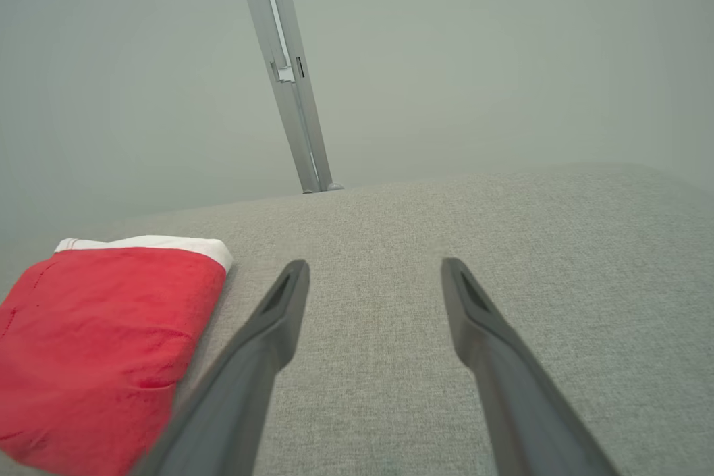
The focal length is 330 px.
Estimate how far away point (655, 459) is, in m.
0.147
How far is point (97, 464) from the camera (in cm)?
16.0
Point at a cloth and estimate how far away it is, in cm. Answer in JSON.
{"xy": [61, 385], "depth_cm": 17.6}
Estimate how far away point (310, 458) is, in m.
0.170
